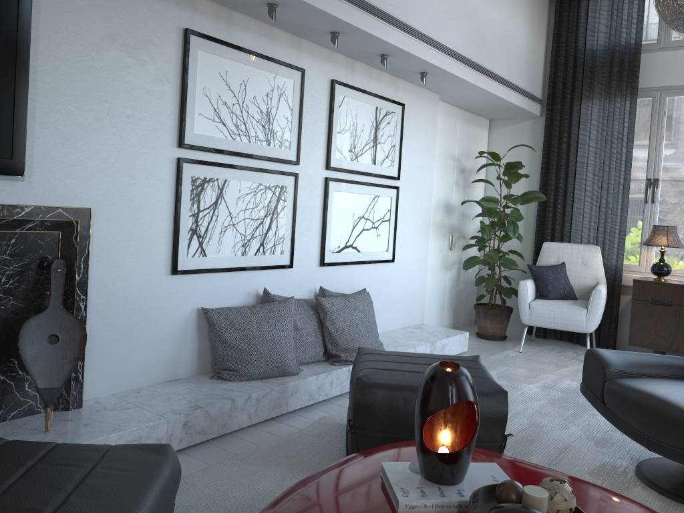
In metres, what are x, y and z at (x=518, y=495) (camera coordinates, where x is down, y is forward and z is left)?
(0.54, 1.22, -0.37)

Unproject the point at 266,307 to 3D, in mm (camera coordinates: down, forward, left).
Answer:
(368, 2907, 369)

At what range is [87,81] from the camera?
7.44 ft

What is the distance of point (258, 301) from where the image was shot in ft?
10.1

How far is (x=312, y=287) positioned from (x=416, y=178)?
1318 mm

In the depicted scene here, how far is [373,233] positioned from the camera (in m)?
3.86

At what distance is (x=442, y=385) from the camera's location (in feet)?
4.51

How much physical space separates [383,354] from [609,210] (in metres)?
3.04

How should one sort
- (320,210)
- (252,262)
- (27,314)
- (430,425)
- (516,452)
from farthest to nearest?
(320,210) > (252,262) > (516,452) > (27,314) > (430,425)

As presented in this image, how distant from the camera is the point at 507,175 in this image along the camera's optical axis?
476cm

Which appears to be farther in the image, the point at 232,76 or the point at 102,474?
the point at 232,76

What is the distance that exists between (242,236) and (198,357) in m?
0.62

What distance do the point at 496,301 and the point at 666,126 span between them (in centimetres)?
199

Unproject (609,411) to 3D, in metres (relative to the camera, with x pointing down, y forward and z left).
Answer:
(0.71, 2.37, -1.07)

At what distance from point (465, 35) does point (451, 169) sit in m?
1.30

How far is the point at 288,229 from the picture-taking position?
3.21m

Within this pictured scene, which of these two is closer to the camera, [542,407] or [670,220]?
[542,407]

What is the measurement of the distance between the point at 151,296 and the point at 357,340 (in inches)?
45.3

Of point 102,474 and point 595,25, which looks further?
point 595,25

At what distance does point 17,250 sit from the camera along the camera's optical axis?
207 centimetres

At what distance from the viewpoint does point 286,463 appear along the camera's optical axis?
7.35 ft

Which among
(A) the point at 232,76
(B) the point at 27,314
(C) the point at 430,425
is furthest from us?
(A) the point at 232,76

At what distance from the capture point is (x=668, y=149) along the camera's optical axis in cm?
458
